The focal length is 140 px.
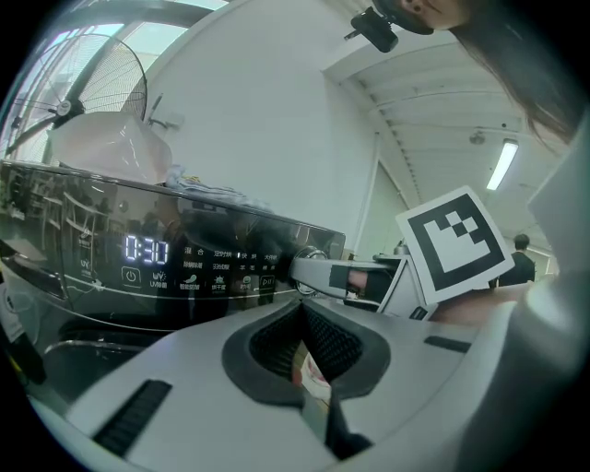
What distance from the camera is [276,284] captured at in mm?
166

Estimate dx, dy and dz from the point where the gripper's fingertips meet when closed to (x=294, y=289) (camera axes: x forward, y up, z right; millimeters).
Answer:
(77, -23, -12)

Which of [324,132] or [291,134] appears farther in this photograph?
[324,132]

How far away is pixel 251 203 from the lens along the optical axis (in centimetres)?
23.8

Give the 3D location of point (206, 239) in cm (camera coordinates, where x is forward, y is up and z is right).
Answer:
(11.0, -0.4, -8.0)

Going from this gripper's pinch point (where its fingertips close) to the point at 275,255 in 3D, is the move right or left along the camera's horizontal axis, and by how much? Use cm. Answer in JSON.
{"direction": "left", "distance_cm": 3.4}

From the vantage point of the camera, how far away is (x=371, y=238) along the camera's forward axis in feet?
7.899

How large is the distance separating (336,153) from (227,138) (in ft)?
3.192

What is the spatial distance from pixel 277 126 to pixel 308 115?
0.326m

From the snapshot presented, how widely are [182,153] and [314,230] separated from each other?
841mm

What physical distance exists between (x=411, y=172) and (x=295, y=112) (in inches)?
126.80

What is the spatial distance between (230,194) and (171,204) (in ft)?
0.446

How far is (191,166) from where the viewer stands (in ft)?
1.963

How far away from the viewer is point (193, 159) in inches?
23.39

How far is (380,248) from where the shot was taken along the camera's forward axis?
284.8 cm

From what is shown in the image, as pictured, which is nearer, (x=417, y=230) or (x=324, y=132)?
(x=417, y=230)

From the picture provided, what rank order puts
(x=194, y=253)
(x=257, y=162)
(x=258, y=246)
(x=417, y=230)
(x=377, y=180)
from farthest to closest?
(x=377, y=180), (x=257, y=162), (x=258, y=246), (x=194, y=253), (x=417, y=230)

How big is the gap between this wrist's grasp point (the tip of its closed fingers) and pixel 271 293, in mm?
70

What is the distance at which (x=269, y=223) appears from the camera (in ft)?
0.489

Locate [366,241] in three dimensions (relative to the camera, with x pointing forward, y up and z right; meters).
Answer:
(2.309, -0.133, 1.216)

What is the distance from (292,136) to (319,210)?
2.113 feet

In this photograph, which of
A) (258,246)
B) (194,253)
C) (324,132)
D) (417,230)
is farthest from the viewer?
(324,132)

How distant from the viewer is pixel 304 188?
3.525 feet

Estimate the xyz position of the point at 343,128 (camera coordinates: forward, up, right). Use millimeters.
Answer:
(1172, 1073, 464)

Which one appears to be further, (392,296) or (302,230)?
(302,230)

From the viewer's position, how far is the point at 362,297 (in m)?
0.100

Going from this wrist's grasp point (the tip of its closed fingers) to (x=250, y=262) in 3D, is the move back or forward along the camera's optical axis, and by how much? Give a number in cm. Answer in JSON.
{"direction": "forward", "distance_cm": 3.0}
